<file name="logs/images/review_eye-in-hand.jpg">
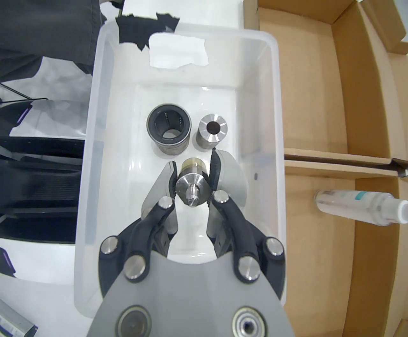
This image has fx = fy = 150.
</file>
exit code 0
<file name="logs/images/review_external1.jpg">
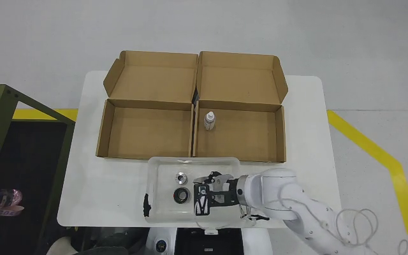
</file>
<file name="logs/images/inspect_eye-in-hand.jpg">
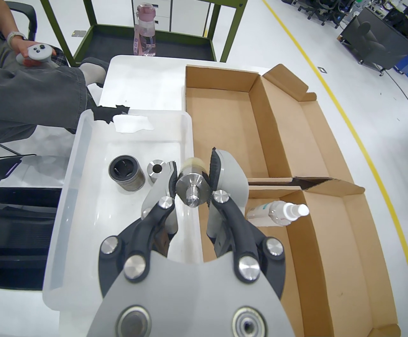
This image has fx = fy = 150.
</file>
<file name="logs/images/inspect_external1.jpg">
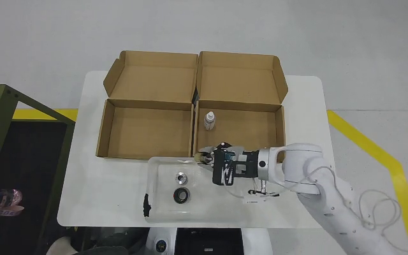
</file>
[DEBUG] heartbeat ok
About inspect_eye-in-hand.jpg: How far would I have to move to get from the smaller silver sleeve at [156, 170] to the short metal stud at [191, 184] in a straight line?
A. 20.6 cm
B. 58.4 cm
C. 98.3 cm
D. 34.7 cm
A. 20.6 cm
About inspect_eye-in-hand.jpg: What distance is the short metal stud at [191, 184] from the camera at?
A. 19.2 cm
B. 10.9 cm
B. 10.9 cm
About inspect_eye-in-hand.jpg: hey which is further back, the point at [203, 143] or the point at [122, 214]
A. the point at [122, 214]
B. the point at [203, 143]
B. the point at [203, 143]
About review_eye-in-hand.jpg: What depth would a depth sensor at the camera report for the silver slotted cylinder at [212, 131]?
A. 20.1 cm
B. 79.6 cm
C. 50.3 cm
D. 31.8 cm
A. 20.1 cm
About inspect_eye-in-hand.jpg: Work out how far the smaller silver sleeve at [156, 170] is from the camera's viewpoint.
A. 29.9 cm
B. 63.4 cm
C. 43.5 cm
A. 29.9 cm
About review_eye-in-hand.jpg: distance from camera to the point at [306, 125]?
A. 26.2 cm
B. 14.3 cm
A. 26.2 cm
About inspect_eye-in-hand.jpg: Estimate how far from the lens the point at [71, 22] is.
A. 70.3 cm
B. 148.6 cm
B. 148.6 cm
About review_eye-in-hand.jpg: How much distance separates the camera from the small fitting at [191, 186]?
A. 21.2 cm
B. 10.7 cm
B. 10.7 cm
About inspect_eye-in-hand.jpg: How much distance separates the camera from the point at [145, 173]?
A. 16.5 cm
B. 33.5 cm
B. 33.5 cm
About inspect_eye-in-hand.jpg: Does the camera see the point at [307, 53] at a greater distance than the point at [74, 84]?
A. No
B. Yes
B. Yes
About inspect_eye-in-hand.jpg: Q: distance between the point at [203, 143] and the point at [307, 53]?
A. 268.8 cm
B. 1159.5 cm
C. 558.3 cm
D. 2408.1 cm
A. 268.8 cm
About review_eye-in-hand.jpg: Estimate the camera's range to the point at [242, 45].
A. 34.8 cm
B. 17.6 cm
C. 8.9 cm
B. 17.6 cm
